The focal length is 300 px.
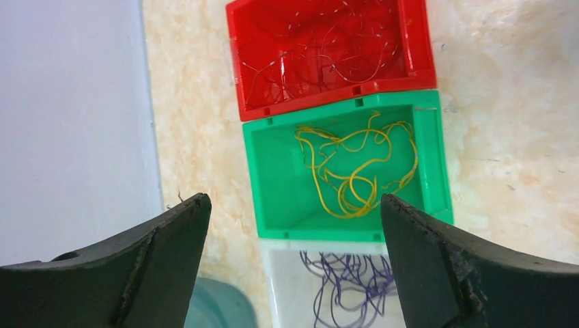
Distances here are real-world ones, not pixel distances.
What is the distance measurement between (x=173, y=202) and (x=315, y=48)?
1.100ft

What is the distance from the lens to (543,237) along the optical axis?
253 millimetres

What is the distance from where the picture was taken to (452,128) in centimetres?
27.8

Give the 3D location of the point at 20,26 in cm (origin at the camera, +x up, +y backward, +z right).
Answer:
(17.2, -36.5, -34.2)

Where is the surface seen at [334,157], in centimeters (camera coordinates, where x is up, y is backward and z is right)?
(0.7, -33.7, 4.6)

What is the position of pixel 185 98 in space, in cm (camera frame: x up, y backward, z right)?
(9.9, -44.6, -16.5)

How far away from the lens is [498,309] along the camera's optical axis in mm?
62

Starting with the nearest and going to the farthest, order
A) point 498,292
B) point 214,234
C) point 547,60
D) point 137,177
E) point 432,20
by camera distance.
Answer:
1. point 498,292
2. point 547,60
3. point 432,20
4. point 214,234
5. point 137,177

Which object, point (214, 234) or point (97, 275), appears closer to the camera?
point (97, 275)

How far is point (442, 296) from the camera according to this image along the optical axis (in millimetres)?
86

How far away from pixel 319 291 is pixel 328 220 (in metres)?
0.11

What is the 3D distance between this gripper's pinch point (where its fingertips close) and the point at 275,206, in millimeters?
170

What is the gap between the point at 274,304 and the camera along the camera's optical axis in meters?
0.31

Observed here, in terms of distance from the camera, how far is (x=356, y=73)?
31.2 centimetres

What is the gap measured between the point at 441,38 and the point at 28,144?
0.49 meters

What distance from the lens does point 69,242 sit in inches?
16.10

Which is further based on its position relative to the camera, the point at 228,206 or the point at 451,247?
the point at 228,206

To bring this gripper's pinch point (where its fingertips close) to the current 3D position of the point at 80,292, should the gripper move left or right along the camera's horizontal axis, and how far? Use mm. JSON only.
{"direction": "left", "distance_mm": 44}

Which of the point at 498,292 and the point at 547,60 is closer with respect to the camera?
the point at 498,292

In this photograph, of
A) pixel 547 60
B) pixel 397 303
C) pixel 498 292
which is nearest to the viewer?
pixel 498 292

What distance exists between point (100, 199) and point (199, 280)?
0.637ft

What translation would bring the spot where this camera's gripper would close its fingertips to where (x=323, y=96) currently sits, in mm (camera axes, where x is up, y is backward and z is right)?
(77, -103, 25)

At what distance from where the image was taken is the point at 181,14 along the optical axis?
1.416 ft

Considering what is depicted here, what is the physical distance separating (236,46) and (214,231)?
27.8 centimetres

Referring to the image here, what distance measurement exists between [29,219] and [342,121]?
1.343 ft

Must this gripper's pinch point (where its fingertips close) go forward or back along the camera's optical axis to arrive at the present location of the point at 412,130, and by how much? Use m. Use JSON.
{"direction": "forward", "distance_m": 0.120}

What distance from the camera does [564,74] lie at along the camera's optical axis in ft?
0.77
